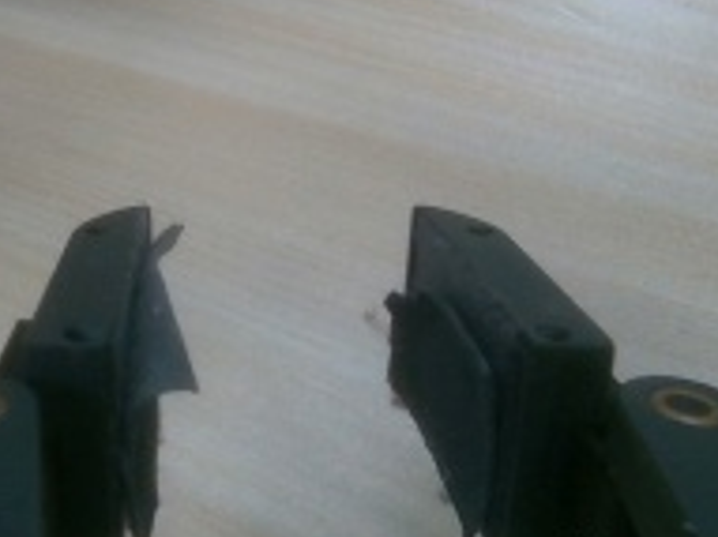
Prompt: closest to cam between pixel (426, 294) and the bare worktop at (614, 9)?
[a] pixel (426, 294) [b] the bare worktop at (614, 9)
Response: a

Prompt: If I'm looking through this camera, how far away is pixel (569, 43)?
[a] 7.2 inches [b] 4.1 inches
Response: a

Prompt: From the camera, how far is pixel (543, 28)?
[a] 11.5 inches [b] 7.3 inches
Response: b

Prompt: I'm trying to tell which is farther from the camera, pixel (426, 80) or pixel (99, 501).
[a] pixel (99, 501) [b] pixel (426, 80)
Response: b

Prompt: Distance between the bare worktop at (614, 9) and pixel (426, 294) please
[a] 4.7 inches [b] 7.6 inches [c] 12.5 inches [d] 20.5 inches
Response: a

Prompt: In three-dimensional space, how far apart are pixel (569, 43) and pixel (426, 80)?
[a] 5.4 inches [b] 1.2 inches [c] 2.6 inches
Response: b

